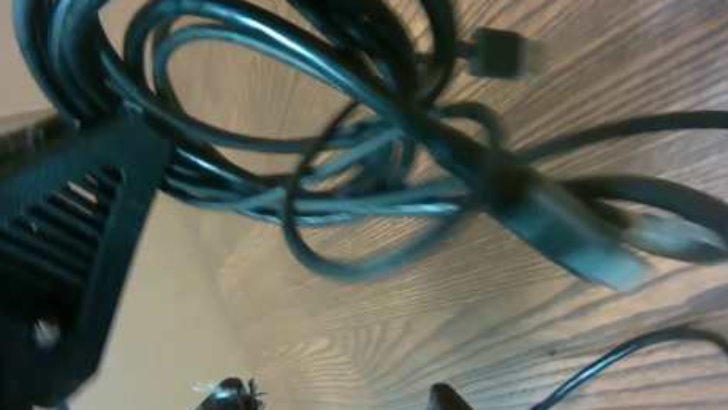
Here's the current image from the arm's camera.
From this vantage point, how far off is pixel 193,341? roughly 93.4 centimeters
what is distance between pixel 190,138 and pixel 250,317 roughly 75.4 centimeters
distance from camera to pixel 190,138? roughly 13.0 centimeters
